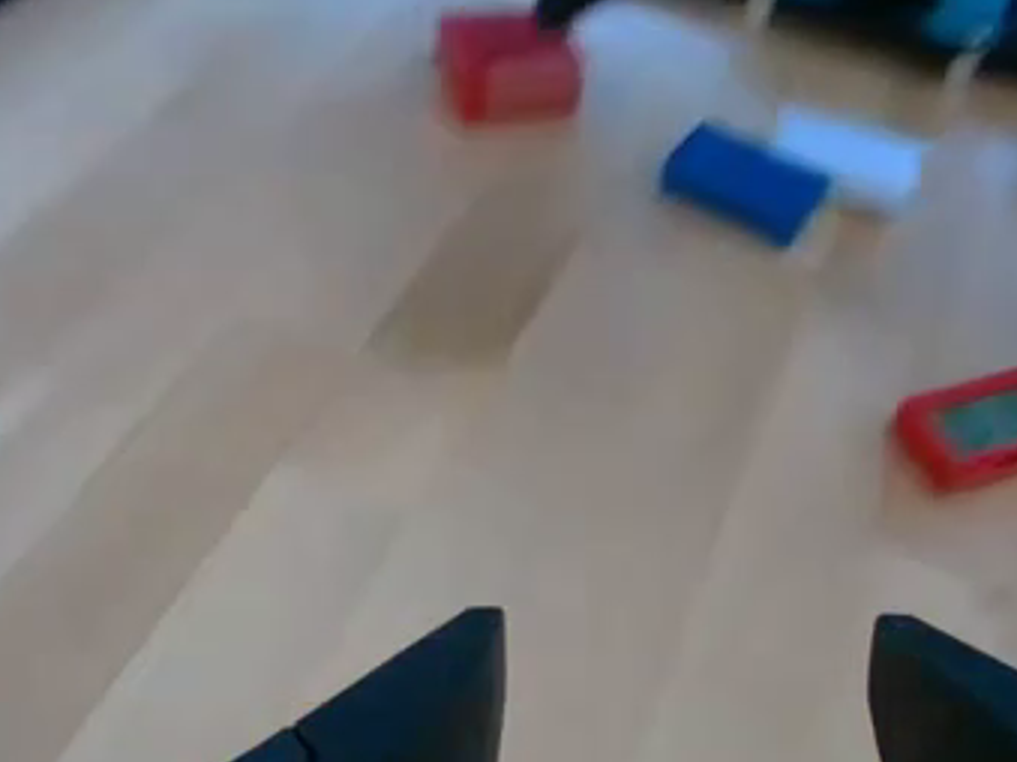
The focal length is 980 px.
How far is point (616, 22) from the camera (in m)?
0.485
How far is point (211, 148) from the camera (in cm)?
39.5
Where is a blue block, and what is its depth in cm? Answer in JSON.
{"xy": [727, 175], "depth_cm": 40.3}
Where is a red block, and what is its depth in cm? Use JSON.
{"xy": [508, 64], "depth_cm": 41.0}
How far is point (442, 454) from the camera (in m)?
0.323
